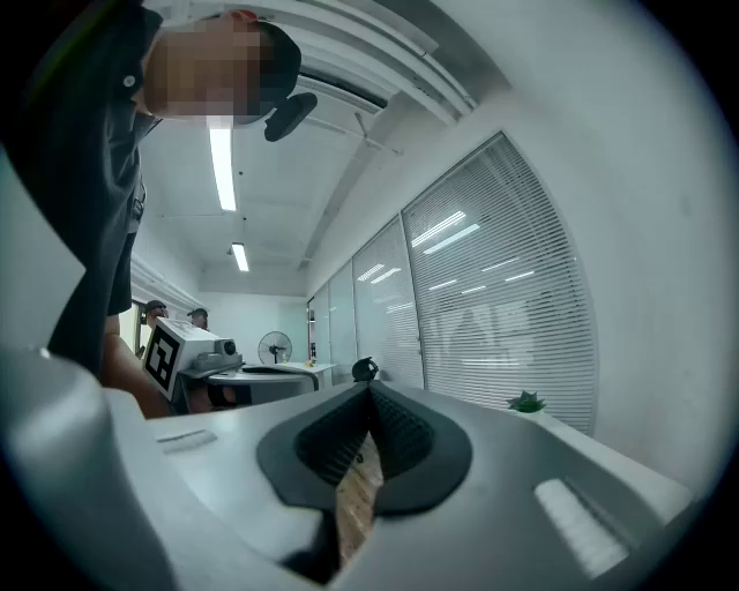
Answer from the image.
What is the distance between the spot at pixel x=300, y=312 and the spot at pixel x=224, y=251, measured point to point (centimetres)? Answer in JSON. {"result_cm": 240.9}
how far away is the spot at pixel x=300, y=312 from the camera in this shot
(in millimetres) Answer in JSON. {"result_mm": 4439}
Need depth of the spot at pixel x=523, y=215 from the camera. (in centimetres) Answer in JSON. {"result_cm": 66.9}
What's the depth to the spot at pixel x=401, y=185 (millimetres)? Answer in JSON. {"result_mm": 1427}
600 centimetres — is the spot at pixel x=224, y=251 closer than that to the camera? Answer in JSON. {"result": true}
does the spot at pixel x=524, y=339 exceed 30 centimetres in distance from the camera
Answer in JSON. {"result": true}
